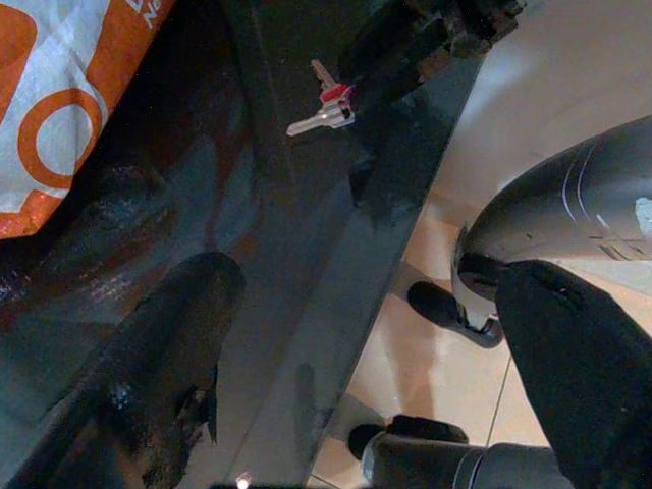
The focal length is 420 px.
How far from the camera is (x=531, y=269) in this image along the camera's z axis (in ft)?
0.298

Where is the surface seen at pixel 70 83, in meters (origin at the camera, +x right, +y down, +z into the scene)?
(-0.145, -0.090, 0.230)

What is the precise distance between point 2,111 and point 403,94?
0.220 meters

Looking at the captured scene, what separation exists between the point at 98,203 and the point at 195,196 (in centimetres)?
6.4

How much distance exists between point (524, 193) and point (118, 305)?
34.4cm

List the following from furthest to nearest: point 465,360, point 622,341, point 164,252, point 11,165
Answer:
point 465,360 → point 164,252 → point 11,165 → point 622,341

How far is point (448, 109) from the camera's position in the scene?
0.284 meters

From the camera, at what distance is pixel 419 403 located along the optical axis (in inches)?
31.64

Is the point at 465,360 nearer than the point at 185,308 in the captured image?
No

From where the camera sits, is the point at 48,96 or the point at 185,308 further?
the point at 48,96

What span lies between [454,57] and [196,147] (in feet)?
0.567

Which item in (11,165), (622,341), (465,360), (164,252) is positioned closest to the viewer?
(622,341)

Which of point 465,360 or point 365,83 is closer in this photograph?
point 365,83

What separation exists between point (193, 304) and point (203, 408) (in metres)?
0.020

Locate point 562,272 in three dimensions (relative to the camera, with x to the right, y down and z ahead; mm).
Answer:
(49, 6, 86)

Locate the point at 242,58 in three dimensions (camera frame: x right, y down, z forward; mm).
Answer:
(-63, -136, 301)

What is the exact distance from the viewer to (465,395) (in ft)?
2.645

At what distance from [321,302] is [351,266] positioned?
0.095 feet

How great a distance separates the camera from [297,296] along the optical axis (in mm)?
251

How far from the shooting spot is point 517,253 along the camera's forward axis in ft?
1.396

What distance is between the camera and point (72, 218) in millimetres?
269

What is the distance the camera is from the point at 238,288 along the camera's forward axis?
3.87 inches

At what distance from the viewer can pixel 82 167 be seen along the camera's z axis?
0.917ft
